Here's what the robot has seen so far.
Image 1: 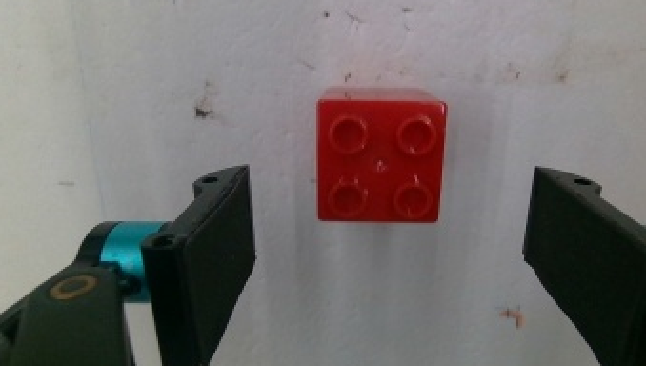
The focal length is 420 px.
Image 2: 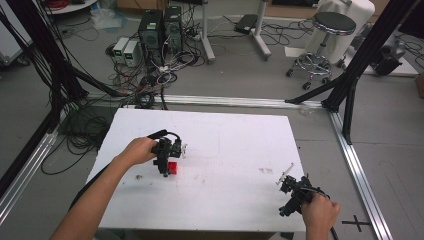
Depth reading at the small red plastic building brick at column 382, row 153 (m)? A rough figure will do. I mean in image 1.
about 0.11 meters
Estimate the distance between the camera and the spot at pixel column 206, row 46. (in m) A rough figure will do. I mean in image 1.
about 0.13 meters
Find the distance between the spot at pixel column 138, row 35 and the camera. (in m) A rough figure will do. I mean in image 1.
about 0.13 meters
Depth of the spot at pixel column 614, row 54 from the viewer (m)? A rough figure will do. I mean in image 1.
about 0.12 meters
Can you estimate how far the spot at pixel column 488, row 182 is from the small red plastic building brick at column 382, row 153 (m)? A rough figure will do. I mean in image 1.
about 0.05 meters
